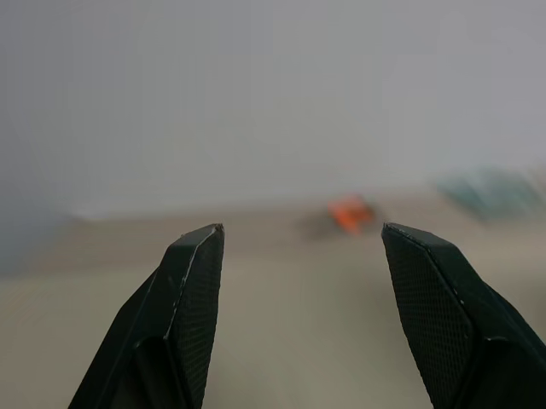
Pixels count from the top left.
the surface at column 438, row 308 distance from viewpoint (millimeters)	69
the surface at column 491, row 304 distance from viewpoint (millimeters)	62
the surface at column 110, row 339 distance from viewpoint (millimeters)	59
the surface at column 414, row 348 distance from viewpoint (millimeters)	84
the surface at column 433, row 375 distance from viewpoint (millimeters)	72
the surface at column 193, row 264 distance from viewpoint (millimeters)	72
